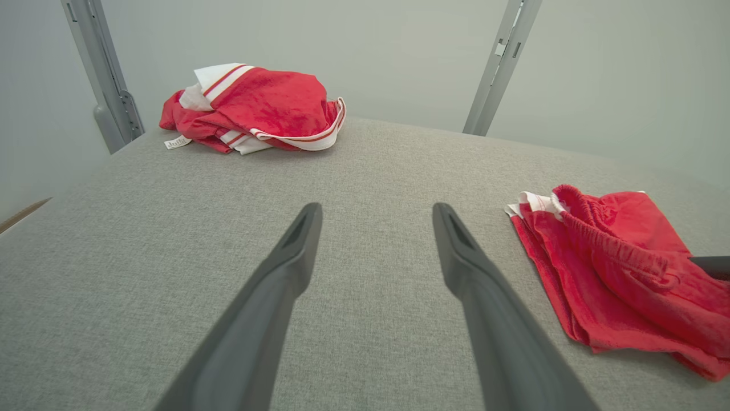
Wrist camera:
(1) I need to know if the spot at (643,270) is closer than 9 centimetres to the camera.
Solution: No.
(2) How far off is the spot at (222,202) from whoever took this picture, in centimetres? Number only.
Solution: 26.7
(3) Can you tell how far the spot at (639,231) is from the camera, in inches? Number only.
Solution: 10.0
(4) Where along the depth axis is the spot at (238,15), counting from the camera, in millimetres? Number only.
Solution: 649
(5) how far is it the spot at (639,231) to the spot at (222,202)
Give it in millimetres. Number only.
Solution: 399
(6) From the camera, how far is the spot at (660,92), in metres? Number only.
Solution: 0.710
